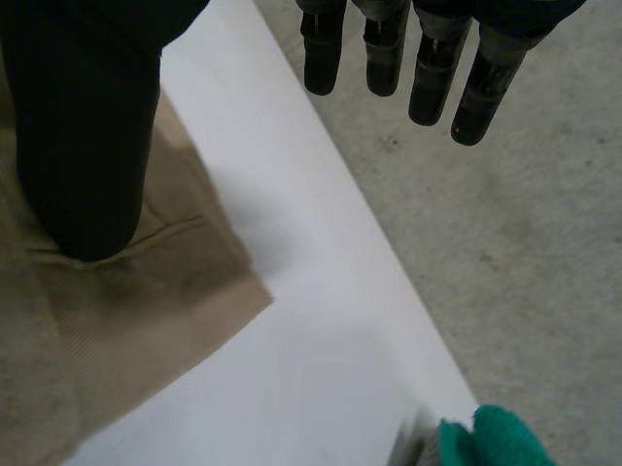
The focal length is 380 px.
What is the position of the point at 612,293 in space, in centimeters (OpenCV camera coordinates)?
(37.4, 7.8, 46.5)

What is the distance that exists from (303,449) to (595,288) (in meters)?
0.452

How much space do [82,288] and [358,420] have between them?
19.6 cm

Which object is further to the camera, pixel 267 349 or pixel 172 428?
pixel 267 349

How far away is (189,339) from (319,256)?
17.4 cm

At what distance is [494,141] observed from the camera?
49.2 cm

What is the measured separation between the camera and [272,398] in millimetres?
201

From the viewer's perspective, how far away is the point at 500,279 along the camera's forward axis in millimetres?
513

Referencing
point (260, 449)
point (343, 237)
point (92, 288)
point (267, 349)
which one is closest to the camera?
point (92, 288)

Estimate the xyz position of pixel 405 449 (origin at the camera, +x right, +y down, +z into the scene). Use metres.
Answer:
(0.076, 0.170, 0.294)

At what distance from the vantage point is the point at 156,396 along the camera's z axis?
15.0cm

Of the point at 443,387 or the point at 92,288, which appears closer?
the point at 92,288

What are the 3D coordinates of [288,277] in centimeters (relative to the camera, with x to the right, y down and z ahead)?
(-1.4, 3.4, 27.3)

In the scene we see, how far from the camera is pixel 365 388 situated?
288 mm

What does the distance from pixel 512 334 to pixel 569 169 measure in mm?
227

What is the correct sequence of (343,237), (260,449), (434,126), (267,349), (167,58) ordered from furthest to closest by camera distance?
(434,126) → (343,237) → (167,58) → (267,349) → (260,449)

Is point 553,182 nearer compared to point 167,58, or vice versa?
point 167,58

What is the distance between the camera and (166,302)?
17.3 centimetres

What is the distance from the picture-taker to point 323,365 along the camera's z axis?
0.836 ft

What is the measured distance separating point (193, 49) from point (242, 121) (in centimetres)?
7.1

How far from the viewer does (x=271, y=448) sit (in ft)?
0.605

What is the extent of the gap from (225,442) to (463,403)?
419 millimetres

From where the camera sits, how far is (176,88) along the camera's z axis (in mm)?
269
